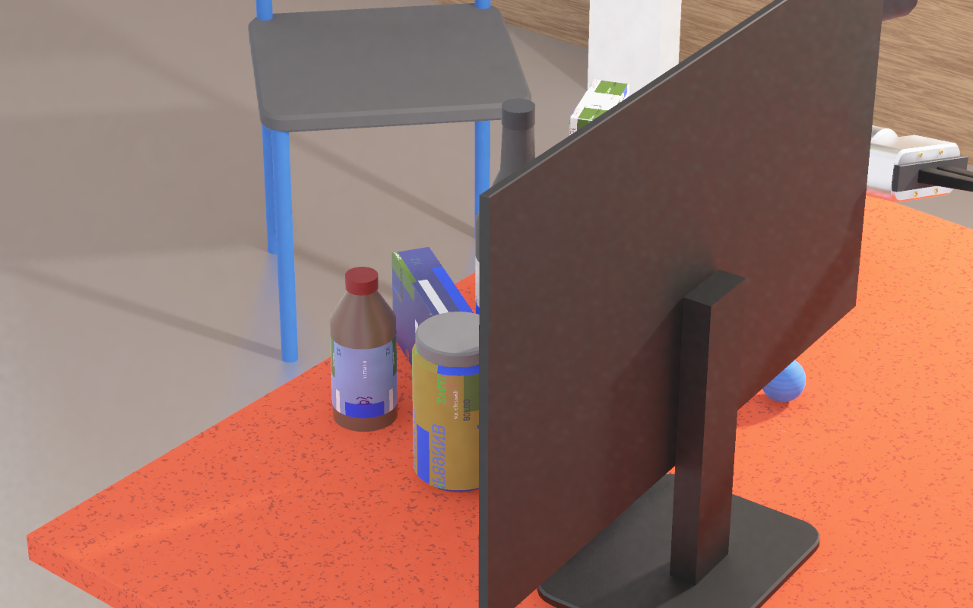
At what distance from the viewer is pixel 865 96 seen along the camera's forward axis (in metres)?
2.11

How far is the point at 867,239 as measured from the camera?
2.59 m

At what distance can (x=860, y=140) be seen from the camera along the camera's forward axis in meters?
2.12

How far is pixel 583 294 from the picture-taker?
5.845 ft

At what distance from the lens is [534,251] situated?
1703 mm

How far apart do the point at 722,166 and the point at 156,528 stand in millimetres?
601

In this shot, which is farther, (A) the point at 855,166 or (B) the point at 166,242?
(B) the point at 166,242

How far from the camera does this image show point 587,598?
202.7cm

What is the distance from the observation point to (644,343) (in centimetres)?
188.9

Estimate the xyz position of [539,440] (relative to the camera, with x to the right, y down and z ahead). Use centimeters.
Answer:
(3.9, 10.0, 179.1)

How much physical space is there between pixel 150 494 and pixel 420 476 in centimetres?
24.1

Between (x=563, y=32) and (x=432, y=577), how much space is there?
10.805ft

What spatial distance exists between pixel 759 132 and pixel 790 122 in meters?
0.05

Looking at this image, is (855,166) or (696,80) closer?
(696,80)

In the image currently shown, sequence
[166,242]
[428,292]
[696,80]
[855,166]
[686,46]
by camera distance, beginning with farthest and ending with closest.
[686,46] → [166,242] → [428,292] → [855,166] → [696,80]

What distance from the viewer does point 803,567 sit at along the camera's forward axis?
6.832 feet

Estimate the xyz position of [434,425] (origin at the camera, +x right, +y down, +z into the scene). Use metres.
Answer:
(-0.046, 0.106, 2.142)
